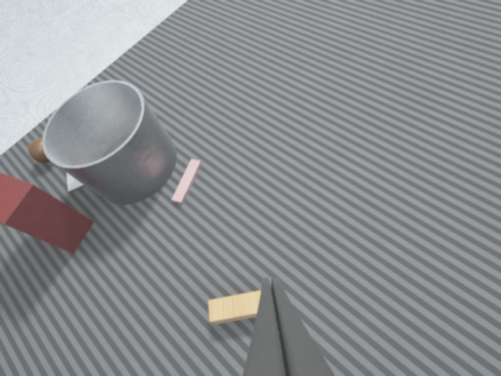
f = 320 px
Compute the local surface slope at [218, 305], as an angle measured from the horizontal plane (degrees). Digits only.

0

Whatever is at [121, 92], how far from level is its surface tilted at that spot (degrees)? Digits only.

90

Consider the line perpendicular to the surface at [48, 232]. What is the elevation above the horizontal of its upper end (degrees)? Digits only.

0

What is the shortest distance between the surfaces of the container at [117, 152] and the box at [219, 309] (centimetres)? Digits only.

17.7

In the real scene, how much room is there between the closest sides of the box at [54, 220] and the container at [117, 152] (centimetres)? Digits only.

3.2

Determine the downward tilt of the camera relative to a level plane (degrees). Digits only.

60

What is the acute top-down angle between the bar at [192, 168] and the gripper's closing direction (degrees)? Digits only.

69

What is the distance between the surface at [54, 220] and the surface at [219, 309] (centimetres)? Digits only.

23.1

